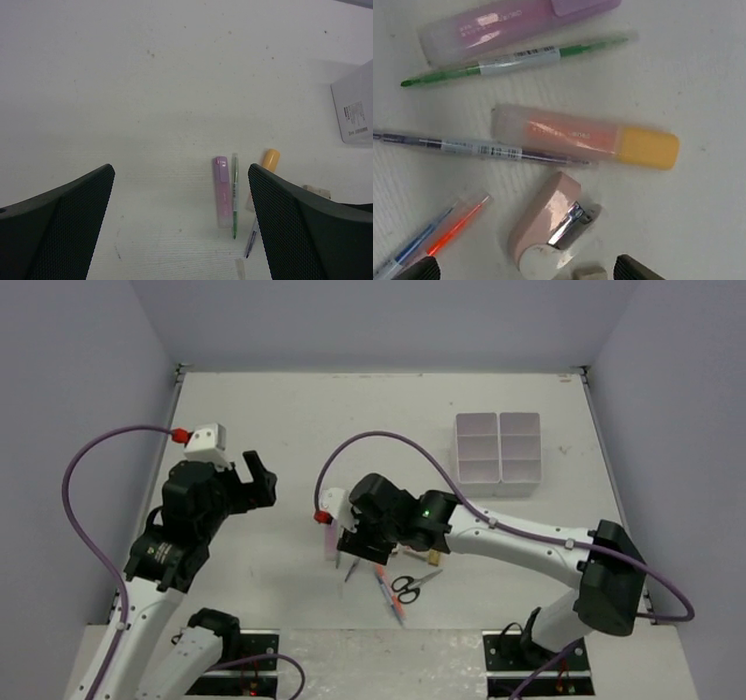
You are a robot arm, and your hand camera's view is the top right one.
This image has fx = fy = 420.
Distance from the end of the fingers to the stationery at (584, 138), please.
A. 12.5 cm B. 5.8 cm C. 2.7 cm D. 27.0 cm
A
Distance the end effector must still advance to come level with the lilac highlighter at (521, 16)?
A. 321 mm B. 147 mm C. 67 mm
B
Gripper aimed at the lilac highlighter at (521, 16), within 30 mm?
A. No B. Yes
B
